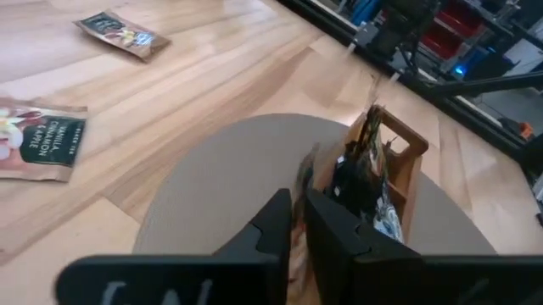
required lateral move for the packet seen at (x=42, y=128) ... left
wrist-cam vertical offset from the gripper's centerline to the packet seen at (x=42, y=128) ... up 0.9 cm
TCP to the packet seen at (x=42, y=128) along tool axis ... 8.4 cm
